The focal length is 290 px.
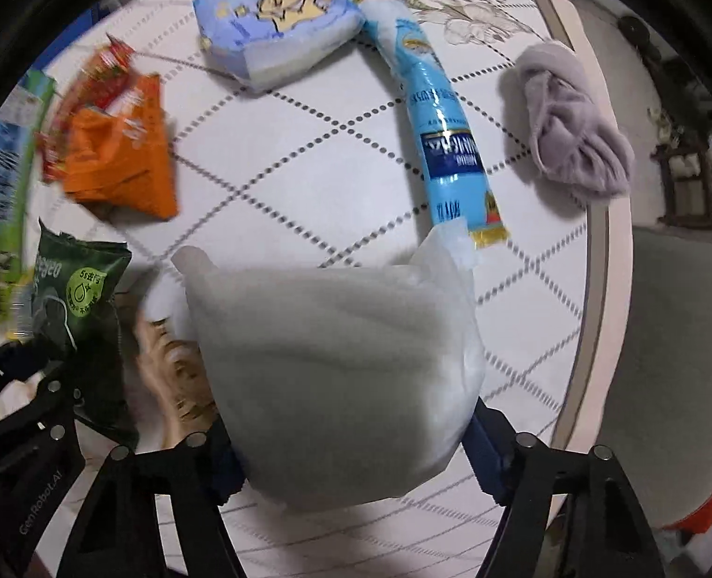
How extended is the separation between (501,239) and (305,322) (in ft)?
0.35

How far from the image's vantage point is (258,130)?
0.436ft

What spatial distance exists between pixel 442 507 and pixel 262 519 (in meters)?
0.15

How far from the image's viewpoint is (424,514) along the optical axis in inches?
6.69

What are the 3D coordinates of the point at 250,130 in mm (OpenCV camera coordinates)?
(-57, -87, 133)

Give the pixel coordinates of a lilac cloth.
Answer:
(573,132)

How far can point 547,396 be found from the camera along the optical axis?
156 mm

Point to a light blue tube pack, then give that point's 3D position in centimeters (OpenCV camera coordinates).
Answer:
(447, 132), at (4.4, -7.6, 12.0)

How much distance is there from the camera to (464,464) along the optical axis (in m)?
0.16

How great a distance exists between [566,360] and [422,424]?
14.3 cm

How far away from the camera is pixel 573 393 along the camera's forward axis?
0.509 ft

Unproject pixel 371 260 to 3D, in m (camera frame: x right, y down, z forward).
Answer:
(0.008, -0.014, 0.142)

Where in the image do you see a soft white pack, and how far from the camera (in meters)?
(334, 362), 0.083 meters

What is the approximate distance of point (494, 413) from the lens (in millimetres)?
83

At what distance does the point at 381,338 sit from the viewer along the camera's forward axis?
0.278 feet

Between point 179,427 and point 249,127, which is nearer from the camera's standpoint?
point 249,127

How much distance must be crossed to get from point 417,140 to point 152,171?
14.3 cm

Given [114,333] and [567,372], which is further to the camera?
[567,372]

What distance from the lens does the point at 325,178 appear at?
137mm

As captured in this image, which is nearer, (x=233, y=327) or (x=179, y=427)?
(x=233, y=327)

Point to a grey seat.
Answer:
(680, 362)
